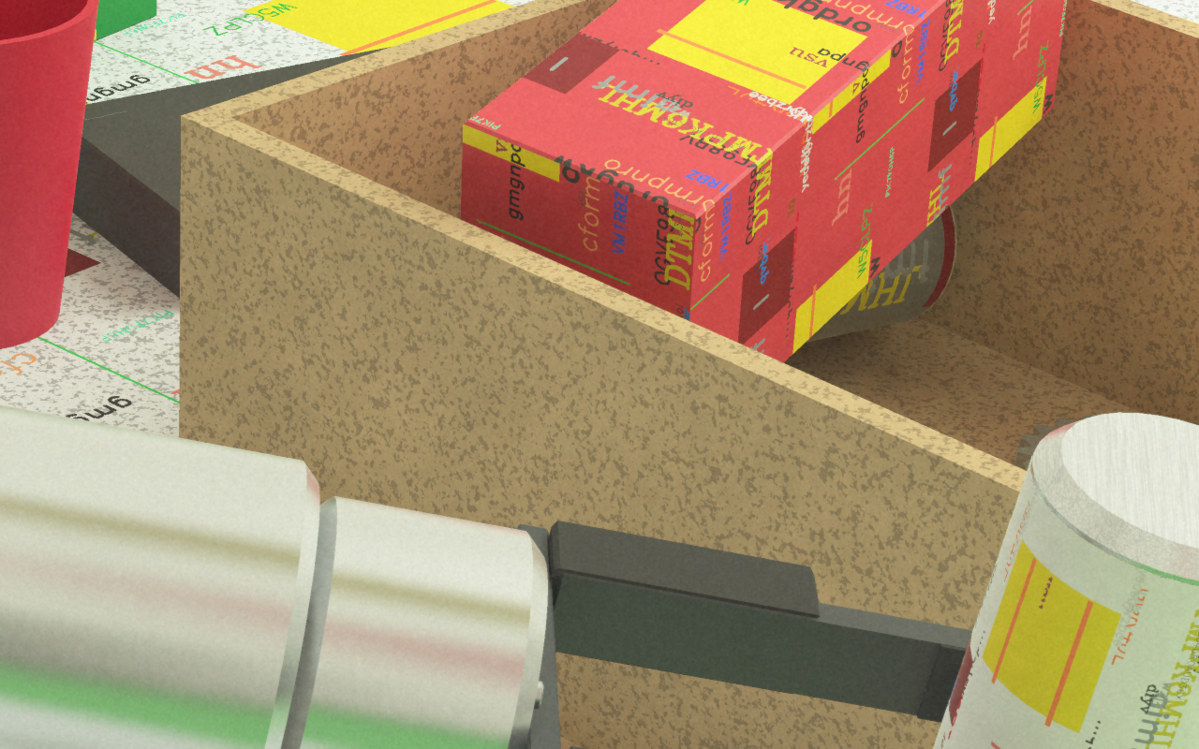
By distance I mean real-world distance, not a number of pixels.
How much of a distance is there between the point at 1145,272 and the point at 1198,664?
477mm

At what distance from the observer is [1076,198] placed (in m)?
1.20

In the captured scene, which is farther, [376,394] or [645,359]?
[376,394]

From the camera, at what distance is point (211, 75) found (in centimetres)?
141.0

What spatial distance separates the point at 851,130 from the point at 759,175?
4.7 centimetres

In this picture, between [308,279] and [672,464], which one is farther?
[308,279]

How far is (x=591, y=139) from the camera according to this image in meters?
1.02

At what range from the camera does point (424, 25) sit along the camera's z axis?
146.1 cm

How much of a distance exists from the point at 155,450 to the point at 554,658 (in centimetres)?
8.2

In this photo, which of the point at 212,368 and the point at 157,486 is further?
the point at 212,368

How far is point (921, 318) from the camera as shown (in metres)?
1.25

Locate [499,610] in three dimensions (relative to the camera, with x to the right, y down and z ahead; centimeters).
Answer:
(-1.7, 4.1, 72.4)

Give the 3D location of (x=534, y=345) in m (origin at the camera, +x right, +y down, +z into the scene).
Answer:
(-0.016, -0.007, 0.997)

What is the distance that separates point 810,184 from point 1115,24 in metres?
0.16

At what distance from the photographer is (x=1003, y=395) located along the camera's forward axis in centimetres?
121.1

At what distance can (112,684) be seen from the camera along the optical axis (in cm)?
70.6

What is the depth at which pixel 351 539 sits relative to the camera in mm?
726
